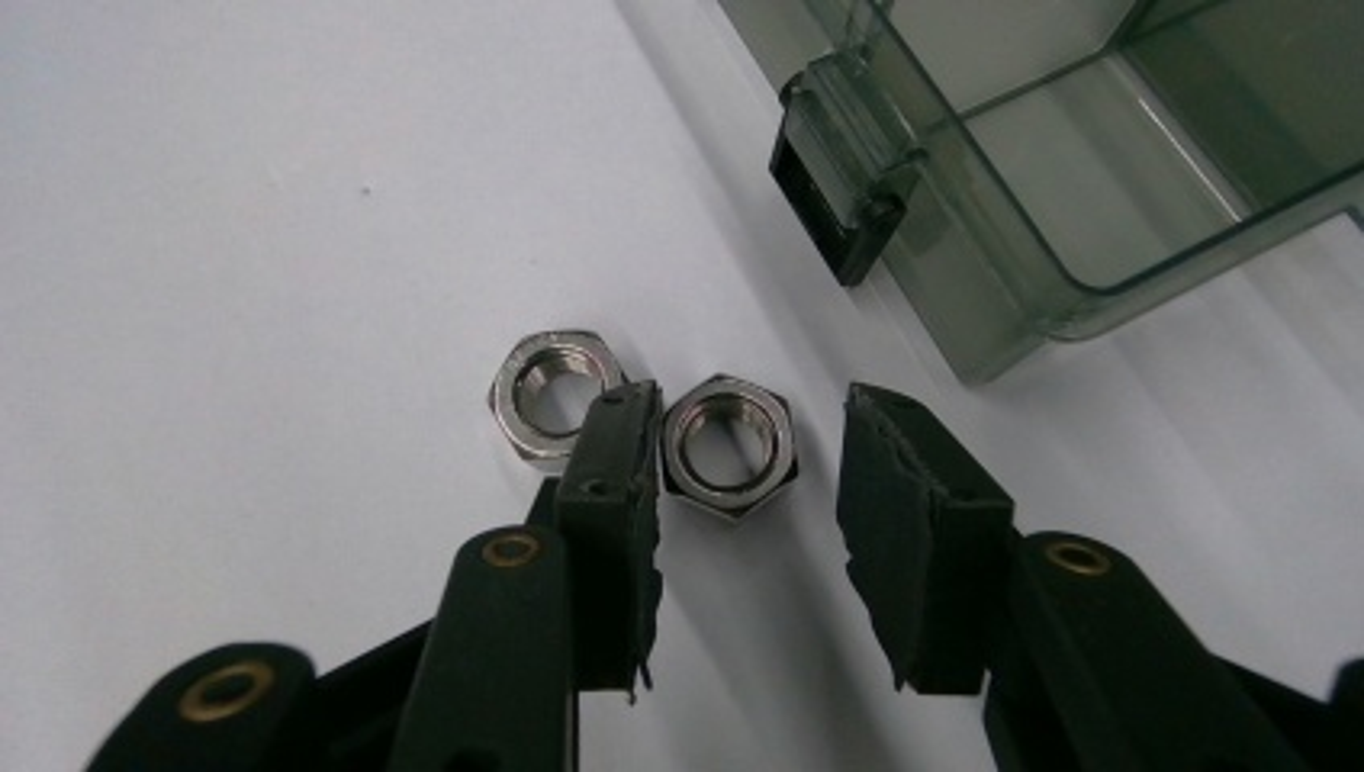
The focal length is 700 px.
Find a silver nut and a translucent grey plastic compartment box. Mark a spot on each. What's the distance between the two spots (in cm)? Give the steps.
Silver nut: pixel (725, 400), depth: about 11.2 cm
Translucent grey plastic compartment box: pixel (1059, 152), depth: about 12.9 cm
Difference across the image: about 7.8 cm
Depth difference = 12.9 - 11.2 = 1.7 cm
Total distance = sqrt(difference across the image^2 + depth difference^2) = sqrt(7.8^2 + 1.7^2) = 8.0 cm
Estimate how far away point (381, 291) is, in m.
0.129
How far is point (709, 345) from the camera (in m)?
0.123
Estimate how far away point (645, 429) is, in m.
0.085
